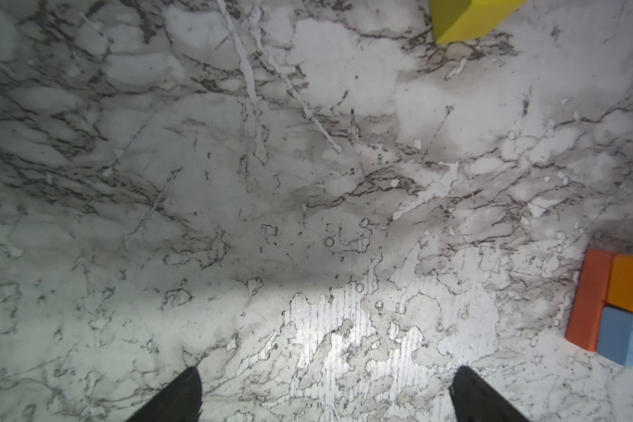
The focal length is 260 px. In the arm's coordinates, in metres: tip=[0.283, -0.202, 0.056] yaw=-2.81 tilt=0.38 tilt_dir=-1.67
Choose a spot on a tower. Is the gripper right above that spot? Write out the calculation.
Tower: pixel (623, 306)
Spot straight below the gripper: (306, 320)
Error right in the image ≈ 0.181 m
Error up in the image ≈ 0.004 m
Image right, in the arm's axes = (cos(yaw), sin(yaw)) = (cos(-2.81), sin(-2.81)) = (-0.946, -0.326)
Image up, in the arm's axes = (-sin(yaw), cos(yaw)) = (0.326, -0.946)
Move = error right * image right + error up * image up = 0.181 * (-0.946, -0.326) + 0.004 * (0.326, -0.946) = (-0.170, -0.063) m
Target = tip + move = (0.283, -0.202) + (-0.170, -0.063) = (0.113, -0.265) m
Length of the move = sqrt((-0.170)^2 + (-0.063)^2) = 0.181 m
Lined up (within 0.02 m)? 0.181 >= 0.02, so no
